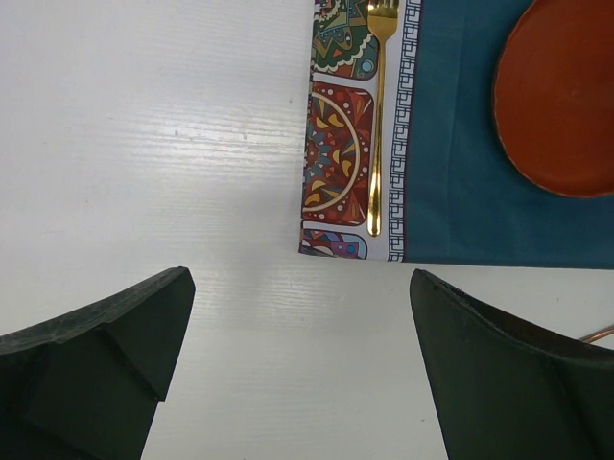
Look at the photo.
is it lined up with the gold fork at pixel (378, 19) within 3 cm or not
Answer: no
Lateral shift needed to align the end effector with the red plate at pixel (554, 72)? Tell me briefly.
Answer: Best guess: 20.3 cm to the right.
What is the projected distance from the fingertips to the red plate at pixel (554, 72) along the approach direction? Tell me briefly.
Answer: I'd say 21.8 cm.
